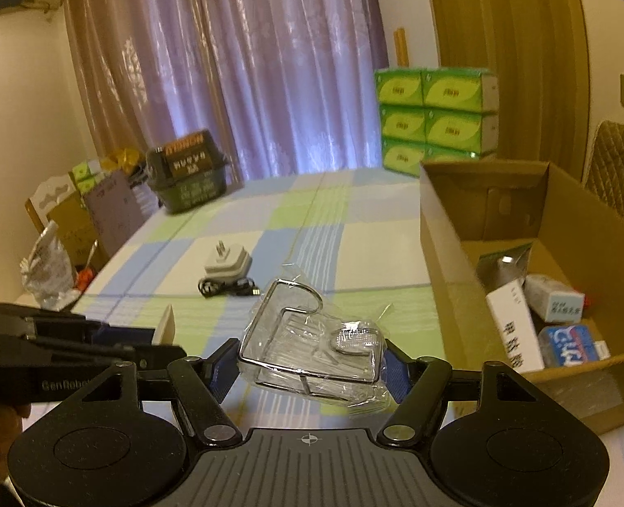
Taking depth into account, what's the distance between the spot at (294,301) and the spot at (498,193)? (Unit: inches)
14.4 inches
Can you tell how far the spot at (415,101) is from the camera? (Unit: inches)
21.8 inches
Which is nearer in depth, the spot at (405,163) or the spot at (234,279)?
the spot at (234,279)
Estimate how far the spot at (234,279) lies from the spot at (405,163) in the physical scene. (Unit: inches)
18.2 inches
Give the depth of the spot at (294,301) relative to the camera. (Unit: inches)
5.8 inches
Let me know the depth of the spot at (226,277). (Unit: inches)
16.8 inches
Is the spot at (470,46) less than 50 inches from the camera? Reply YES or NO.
YES
